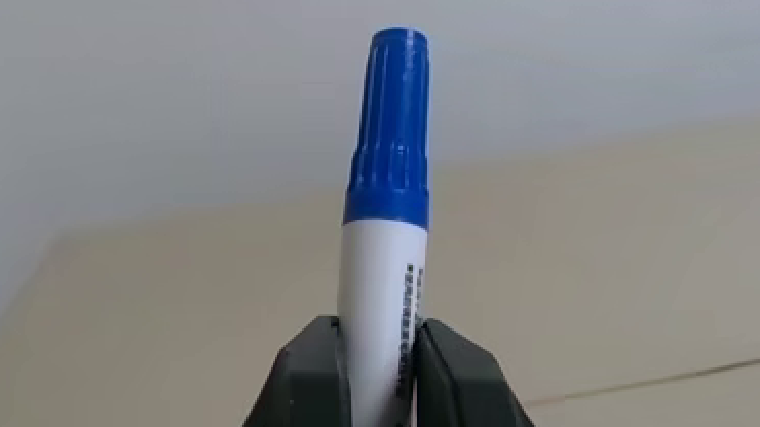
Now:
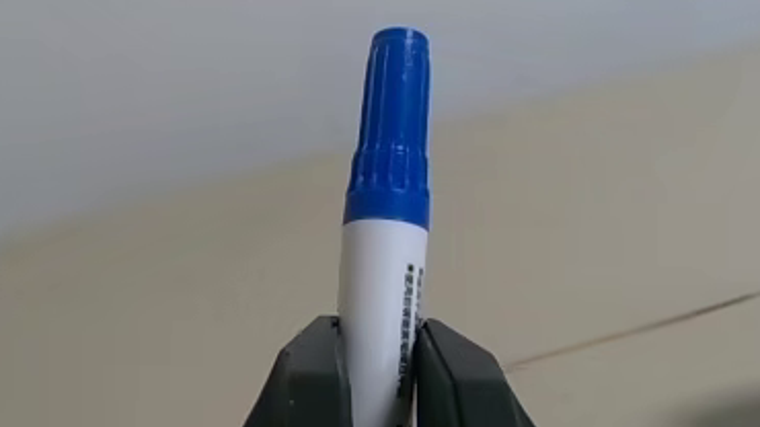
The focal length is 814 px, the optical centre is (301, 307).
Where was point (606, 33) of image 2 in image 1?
[644, 94]
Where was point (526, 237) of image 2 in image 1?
[559, 284]
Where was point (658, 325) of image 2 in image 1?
[679, 378]
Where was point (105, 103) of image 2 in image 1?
[162, 123]
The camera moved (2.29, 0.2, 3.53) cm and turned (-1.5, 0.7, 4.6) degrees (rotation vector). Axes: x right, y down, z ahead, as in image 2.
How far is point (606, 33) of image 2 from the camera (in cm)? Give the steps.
In image 1: (644, 94)
Lens distortion: small
Without the rotation = (644, 94) rotated by (1.5, -0.7, -4.6) degrees = (616, 46)
Disparity in y = 46 - 33 = 13 px
Pixels from centre = 46 - 307 = -261 px
Depth = (focal length * move down - pixels from centre * move ahead) / disparity = (814 * 0.2 - (-261) * 3.53) / 13 = (162.8 - (-921.33)) / 13 = 1084.13 / 13 = 83.4 cm
